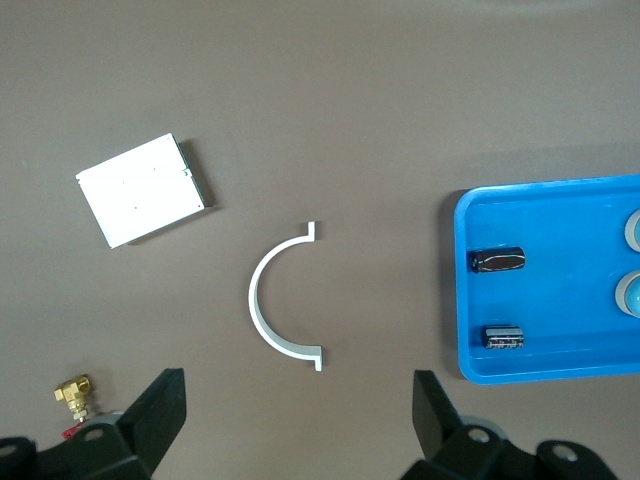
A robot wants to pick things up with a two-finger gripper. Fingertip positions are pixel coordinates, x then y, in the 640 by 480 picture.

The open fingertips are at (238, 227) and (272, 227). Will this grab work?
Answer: No

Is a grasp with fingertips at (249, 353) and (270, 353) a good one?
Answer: No

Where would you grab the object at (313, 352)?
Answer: [[244, 299], [265, 298]]

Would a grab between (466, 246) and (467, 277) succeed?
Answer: No

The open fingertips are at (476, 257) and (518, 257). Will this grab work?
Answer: No

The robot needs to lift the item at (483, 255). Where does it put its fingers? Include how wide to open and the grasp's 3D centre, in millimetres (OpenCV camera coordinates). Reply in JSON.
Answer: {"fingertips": [[492, 240], [494, 275]], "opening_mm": 48, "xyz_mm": [227, 19, 516]}

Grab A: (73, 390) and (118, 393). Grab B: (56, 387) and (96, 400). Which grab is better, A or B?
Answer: B

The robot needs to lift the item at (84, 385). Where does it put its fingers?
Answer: [[53, 388], [99, 388]]

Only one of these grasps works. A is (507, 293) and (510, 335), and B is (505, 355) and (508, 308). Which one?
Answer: B

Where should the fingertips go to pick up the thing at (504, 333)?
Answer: [[495, 310], [499, 354]]

